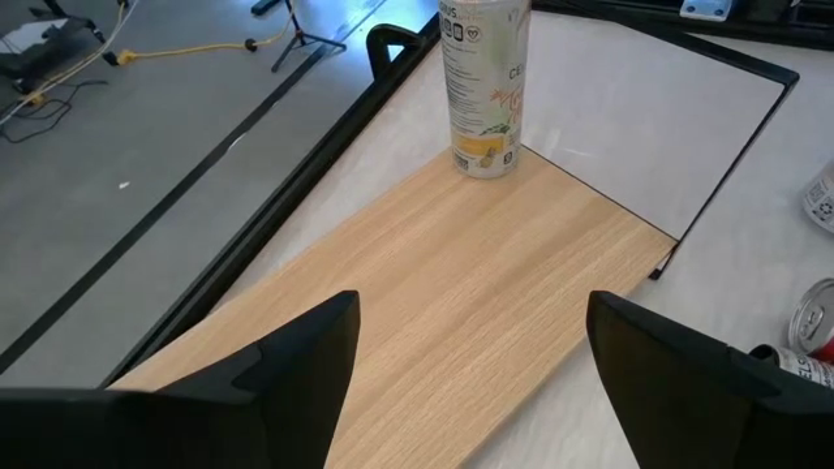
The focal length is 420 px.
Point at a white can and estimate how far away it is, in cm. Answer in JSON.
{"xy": [485, 25], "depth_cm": 24.9}
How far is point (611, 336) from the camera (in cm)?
9.2
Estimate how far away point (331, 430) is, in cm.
8.7
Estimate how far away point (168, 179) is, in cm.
173.9
